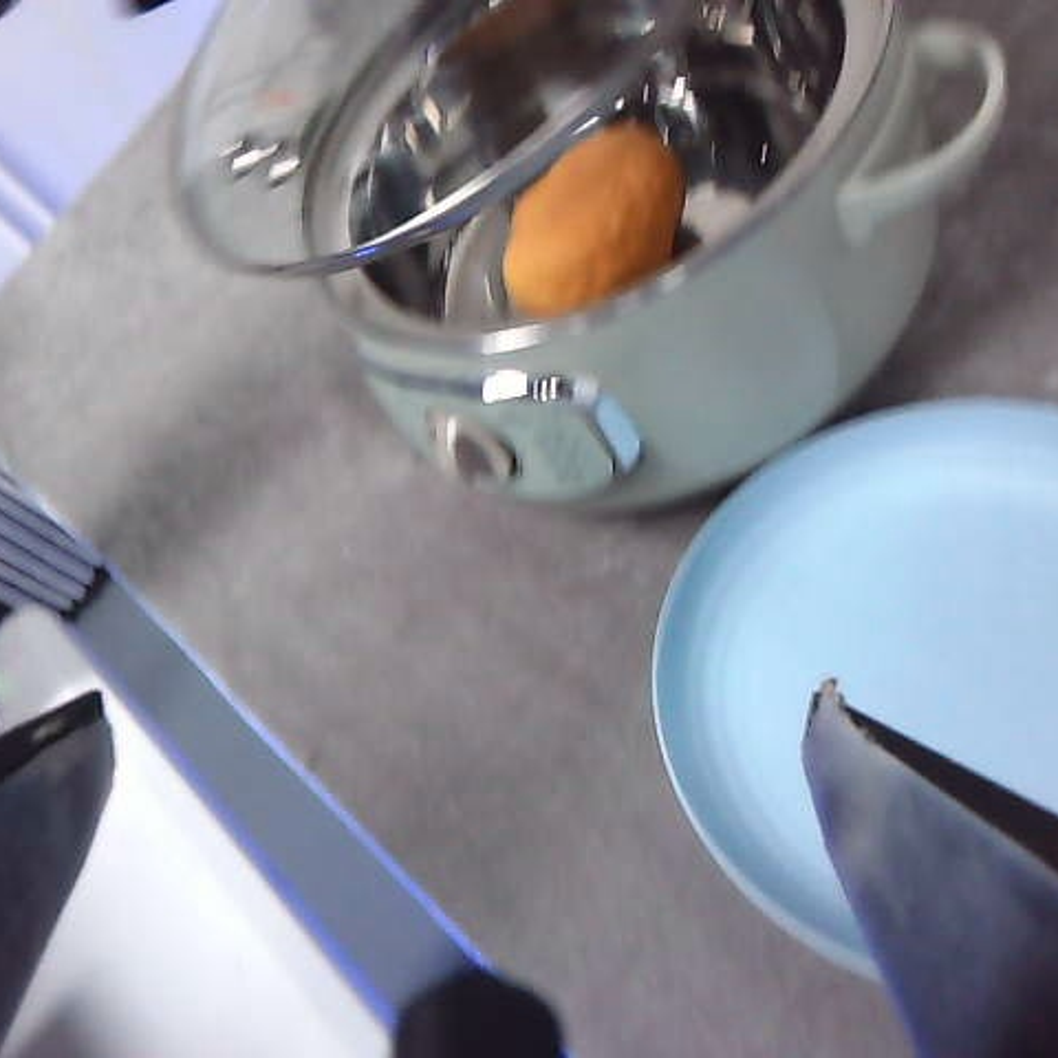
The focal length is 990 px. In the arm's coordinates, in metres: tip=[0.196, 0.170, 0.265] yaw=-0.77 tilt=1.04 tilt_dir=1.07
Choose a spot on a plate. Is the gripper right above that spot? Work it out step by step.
Plate: pixel (933, 638)
Where the gripper would land: (771, 1020)
Error right in the image ≈ 0.079 m
Error up in the image ≈ 0.117 m
Image right, in the arm's axes = (cos(yaw), sin(yaw)) = (cos(-0.77), sin(-0.77)) = (0.718, -0.696)
Image up, in the arm's axes = (-sin(yaw), cos(yaw)) = (0.696, 0.718)
Move = error right * image right + error up * image up = 0.079 * (0.718, -0.696) + 0.117 * (0.696, 0.718) = (0.138, 0.029) m
New position = tip + move = (0.196, 0.170) + (0.138, 0.029) = (0.334, 0.199) m
Length of the move = sqrt(0.138^2 + 0.029^2) = 0.141 m
Lined up (within 0.02 m)? 0.141 >= 0.02, so no
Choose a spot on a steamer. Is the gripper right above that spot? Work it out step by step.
Steamer: pixel (708, 329)
Where the gripper would land: (771, 1020)
Error right in the image ≈ 0.031 m, ignoring height (the point only appears left of the landing spot because of the viewpoint)
Error up in the image ≈ 0.192 m
Image right, in the arm's axes = (cos(yaw), sin(yaw)) = (cos(-0.77), sin(-0.77)) = (0.718, -0.696)
Image up, in the arm's axes = (-sin(yaw), cos(yaw)) = (0.696, 0.718)
Move = error right * image right + error up * image up = 0.031 * (0.718, -0.696) + 0.192 * (0.696, 0.718) = (0.156, 0.116) m
New position = tip + move = (0.196, 0.170) + (0.156, 0.116) = (0.352, 0.286) m
Length of the move = sqrt(0.156^2 + 0.116^2) = 0.194 m
Lined up (within 0.02 m)? 0.194 >= 0.02, so no
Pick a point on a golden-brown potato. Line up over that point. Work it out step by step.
Golden-brown potato: pixel (598, 217)
Where the gripper would land: (771, 1020)
Error right in the image ≈ -0.002 m
Error up in the image ≈ 0.269 m
Image right, in the arm's axes = (cos(yaw), sin(yaw)) = (cos(-0.77), sin(-0.77)) = (0.718, -0.696)
Image up, in the arm's axes = (-sin(yaw), cos(yaw)) = (0.696, 0.718)
Move = error right * image right + error up * image up = -0.002 * (0.718, -0.696) + 0.269 * (0.696, 0.718) = (0.186, 0.195) m
New position = tip + move = (0.196, 0.170) + (0.186, 0.195) = (0.382, 0.365) m
Length of the move = sqrt(0.186^2 + 0.195^2) = 0.269 m
Lined up before moving (within 0.02 m)? 0.269 >= 0.02, so no
